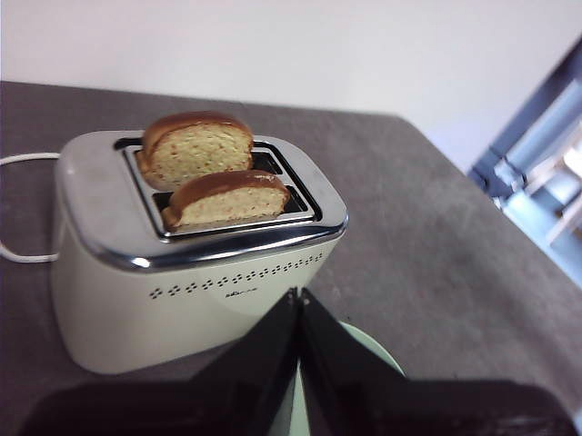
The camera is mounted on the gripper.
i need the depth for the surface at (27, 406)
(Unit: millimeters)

around 358 mm

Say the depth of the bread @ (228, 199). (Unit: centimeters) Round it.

around 32 cm

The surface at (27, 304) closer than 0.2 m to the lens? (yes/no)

no

